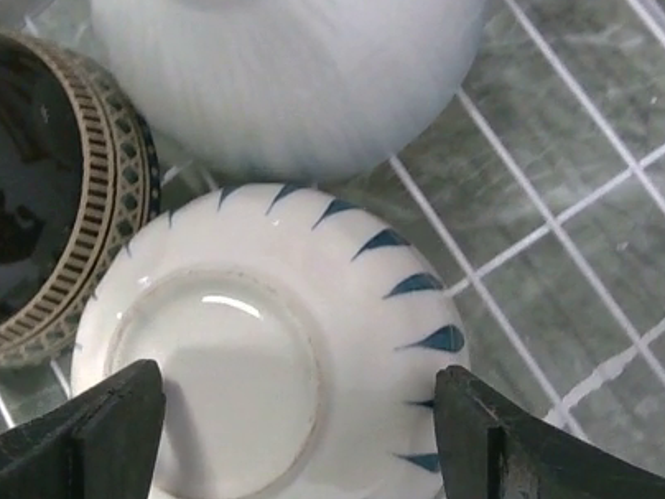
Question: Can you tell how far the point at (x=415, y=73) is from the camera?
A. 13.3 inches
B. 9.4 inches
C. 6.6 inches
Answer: C

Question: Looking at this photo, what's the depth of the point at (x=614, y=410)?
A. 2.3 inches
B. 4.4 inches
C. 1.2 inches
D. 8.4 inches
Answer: D

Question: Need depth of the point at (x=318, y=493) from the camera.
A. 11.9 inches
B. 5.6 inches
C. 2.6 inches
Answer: B

